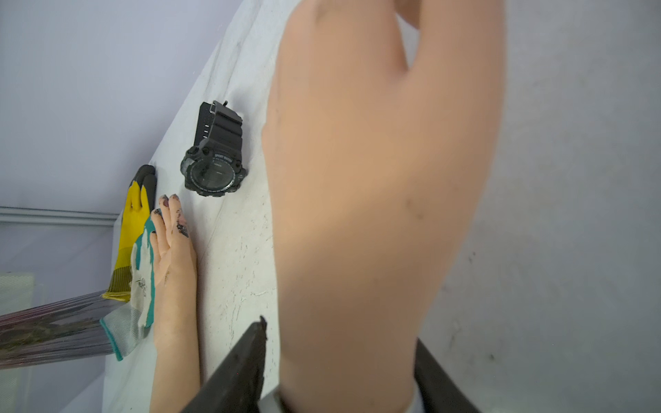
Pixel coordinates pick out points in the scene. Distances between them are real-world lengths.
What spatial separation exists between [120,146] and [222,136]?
0.427 metres

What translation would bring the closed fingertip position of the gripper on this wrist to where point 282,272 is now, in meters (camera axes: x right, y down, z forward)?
(-0.014, -0.031, -0.027)

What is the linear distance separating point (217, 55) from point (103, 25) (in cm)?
14.1

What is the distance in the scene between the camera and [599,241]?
8.1 cm

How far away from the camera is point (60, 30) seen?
0.291m

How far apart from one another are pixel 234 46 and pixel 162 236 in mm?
241

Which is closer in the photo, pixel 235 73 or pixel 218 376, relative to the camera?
pixel 218 376

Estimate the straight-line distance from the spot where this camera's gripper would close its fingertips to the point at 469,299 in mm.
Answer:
65

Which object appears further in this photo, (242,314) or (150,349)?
(150,349)

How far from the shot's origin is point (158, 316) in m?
0.250

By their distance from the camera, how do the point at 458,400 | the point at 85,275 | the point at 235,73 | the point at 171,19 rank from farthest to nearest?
the point at 85,275
the point at 171,19
the point at 235,73
the point at 458,400

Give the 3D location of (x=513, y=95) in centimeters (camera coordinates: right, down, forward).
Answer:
(8.2, -4.3, 10.1)

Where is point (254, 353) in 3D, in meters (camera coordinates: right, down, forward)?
(-0.025, 0.049, 0.081)

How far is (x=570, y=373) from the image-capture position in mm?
82

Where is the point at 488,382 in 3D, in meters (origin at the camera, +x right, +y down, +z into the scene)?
(0.067, 0.070, 0.096)

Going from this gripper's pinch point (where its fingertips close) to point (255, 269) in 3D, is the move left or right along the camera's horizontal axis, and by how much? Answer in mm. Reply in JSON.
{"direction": "left", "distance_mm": 65}

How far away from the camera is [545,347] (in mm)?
86

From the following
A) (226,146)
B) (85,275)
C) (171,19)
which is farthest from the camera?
(85,275)

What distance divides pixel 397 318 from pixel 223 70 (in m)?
0.335

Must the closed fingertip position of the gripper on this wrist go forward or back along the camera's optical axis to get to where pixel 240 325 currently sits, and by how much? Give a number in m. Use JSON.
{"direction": "forward", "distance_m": 0.119}

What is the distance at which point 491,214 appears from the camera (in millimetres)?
102

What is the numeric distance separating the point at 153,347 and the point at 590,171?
506 mm

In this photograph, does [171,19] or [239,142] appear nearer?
[239,142]

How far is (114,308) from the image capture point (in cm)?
39.4

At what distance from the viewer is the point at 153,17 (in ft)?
0.984

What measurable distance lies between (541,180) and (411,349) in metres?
0.082

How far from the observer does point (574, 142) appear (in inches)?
3.43
